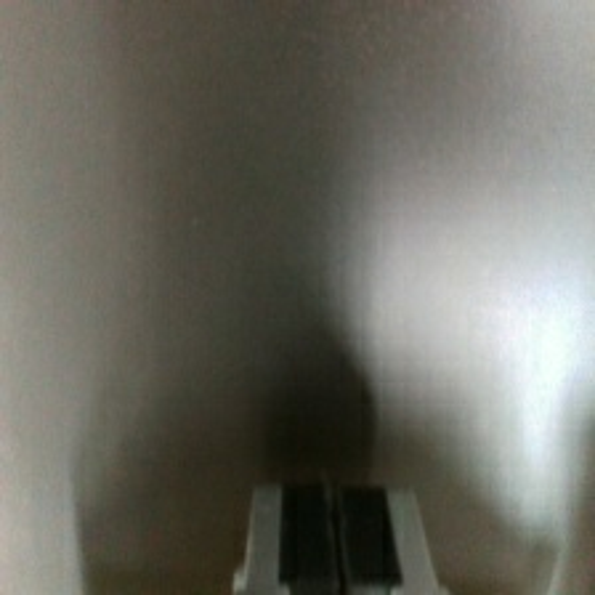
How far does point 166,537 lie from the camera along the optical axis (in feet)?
0.304

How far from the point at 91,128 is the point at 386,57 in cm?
4.8

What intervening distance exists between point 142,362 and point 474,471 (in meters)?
0.069

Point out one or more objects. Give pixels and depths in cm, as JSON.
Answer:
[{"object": "cabinet", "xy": [293, 213], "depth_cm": 7.3}]

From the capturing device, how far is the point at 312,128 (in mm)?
69

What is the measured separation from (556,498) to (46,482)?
0.359 ft

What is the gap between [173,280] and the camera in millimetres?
75

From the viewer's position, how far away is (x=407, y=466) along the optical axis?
0.089 m

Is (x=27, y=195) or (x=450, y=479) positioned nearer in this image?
(x=27, y=195)

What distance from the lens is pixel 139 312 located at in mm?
77

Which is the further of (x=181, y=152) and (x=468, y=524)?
(x=468, y=524)

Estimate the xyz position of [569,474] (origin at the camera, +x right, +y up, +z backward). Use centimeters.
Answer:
(5.8, -2.2, -9.1)

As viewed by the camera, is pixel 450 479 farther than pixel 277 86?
Yes

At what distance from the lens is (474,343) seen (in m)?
0.081

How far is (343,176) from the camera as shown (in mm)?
71

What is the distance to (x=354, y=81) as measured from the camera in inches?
2.64

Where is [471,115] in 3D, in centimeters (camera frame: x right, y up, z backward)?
(2.8, 1.6, -6.9)

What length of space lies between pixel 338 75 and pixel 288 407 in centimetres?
3.8
